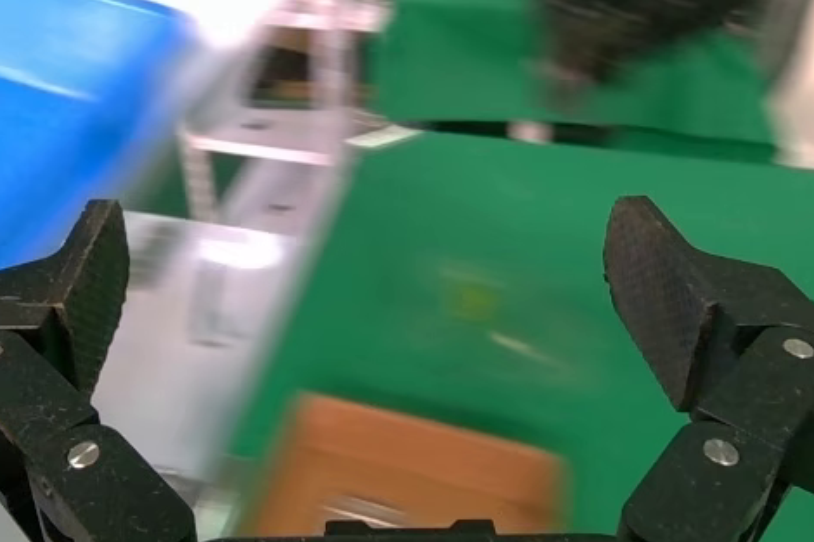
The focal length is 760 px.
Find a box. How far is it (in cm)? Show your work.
Pixel: (378, 466)
Edges: (272, 464), (563, 464)
Span in the image = 563 - 272 = 291 px
True span ≈ 20.4 cm
Depth = focal length * true span / span in the image = 760 * 20.4 / 291 = 53.3 cm
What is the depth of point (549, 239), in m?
0.749
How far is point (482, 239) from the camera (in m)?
0.754
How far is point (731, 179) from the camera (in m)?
0.815
